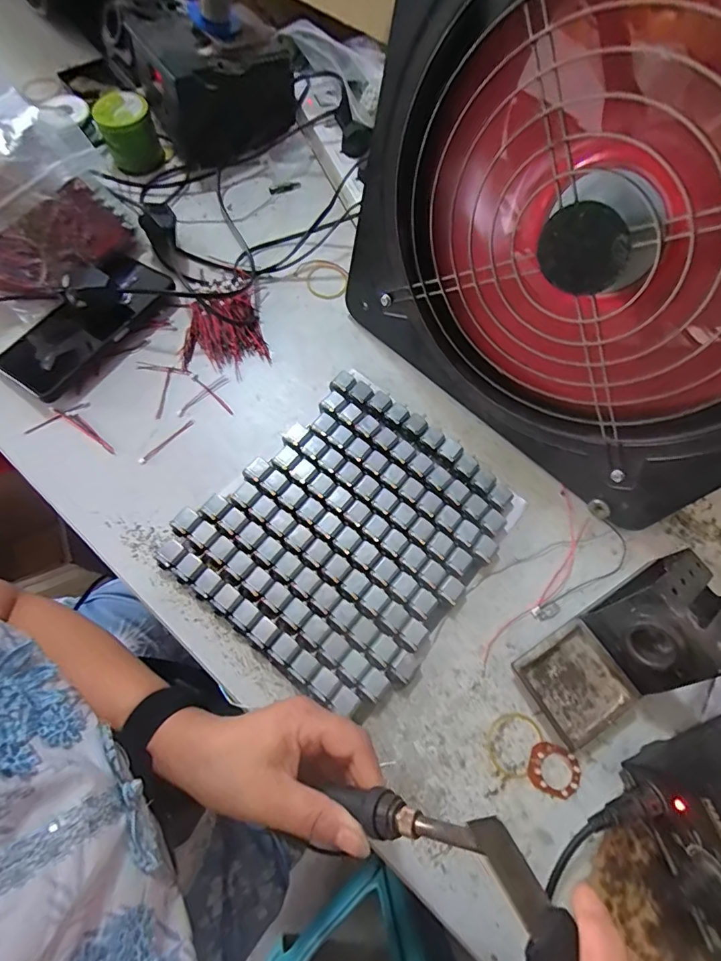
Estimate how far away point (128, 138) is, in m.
0.503
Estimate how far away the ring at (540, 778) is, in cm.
34.2
